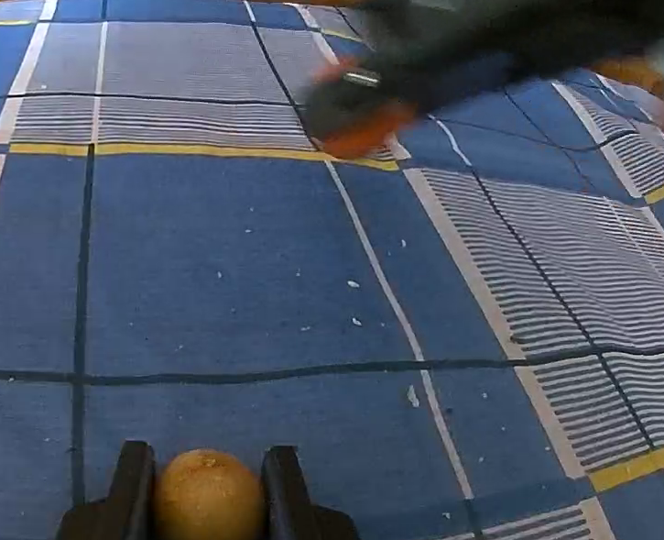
I'd like the distance from the camera to the spot at (12, 342). I need it in m. Return JSON.
=> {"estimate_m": 0.127}
How distant is the spot at (586, 168) from the spot at (519, 349) (m)? Return JSON.
=> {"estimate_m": 0.186}
How far into the scene is the spot at (84, 92), counting from the camera (m)? Return JSON.
=> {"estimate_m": 0.230}
What distance separates the spot at (519, 349) from the camera (m)? Return JSON.
=> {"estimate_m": 0.179}
i need the depth for the spot at (115, 479)
I need it in m. Return JSON.
=> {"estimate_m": 0.094}
Tell me if the spot at (506, 512) is beyond 0.08 meters from the camera. Return JSON.
=> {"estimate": true}
The spot at (587, 280): more than 0.16 meters from the lens or not? Return JSON.
=> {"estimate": true}
